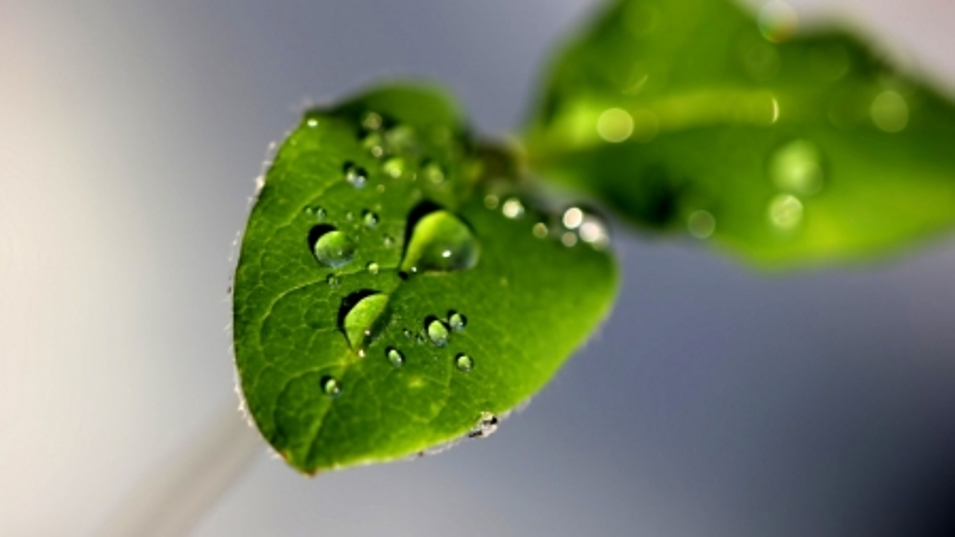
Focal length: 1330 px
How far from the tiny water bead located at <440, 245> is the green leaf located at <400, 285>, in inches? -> About 0.3in.
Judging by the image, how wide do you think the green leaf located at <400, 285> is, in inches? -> About 0.8in.
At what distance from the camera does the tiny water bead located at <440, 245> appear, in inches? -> About 3.2in.
